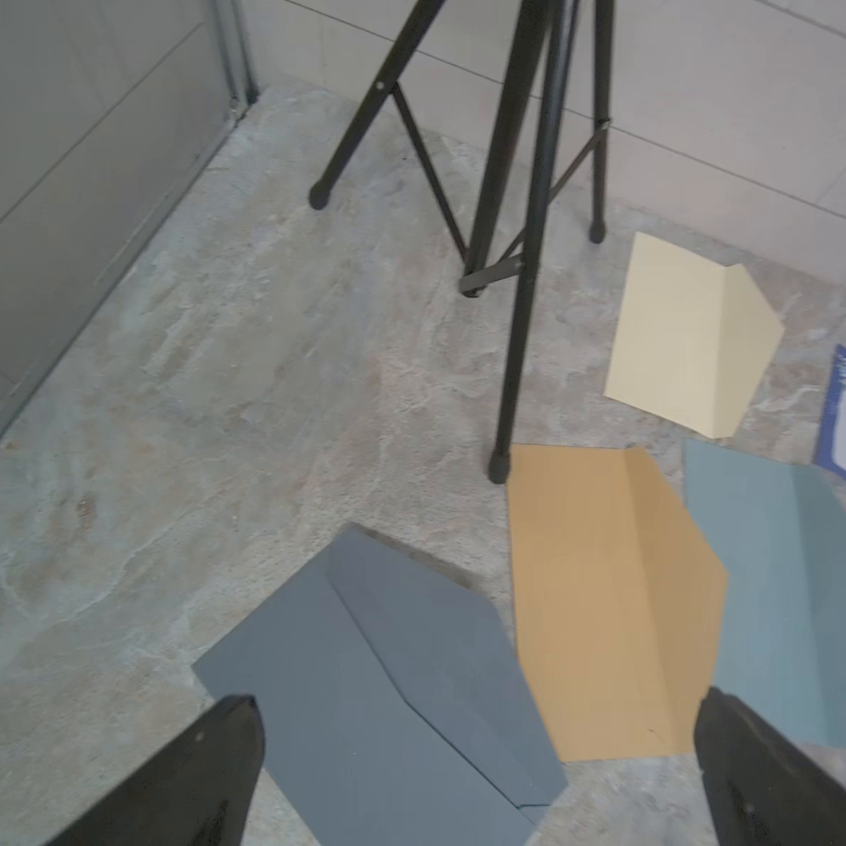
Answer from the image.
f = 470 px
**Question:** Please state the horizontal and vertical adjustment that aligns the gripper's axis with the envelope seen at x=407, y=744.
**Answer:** Left: 4.5 centimeters / down: 20.3 centimeters.

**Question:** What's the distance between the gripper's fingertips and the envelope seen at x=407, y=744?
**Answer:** Roughly 24.2 centimeters.

